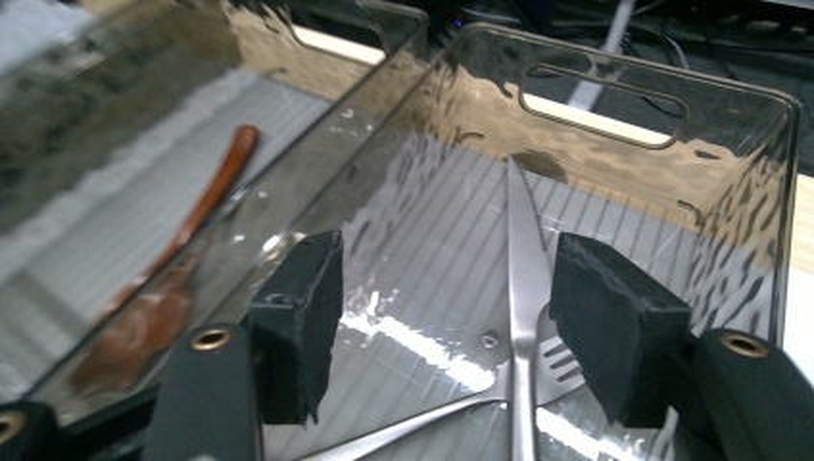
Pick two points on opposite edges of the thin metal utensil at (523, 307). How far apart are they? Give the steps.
Physical size ≈ 1.6 cm
Edges: (509, 308), (541, 307)
Size in pixels = √((541 - 509)² + (308 - 307)²) = 32 px
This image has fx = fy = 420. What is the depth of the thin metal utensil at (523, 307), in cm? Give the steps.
Distance = focal length × physical size / size in pixels = 420 × 1.6 / 32 = 21.0 cm
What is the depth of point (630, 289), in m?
0.076
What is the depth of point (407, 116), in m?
0.200
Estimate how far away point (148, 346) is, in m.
0.152
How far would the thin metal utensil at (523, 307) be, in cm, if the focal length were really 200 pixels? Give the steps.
Distance = focal length × physical size / size in pixels = 200 × 1.6 / 32 = 10.0 cm
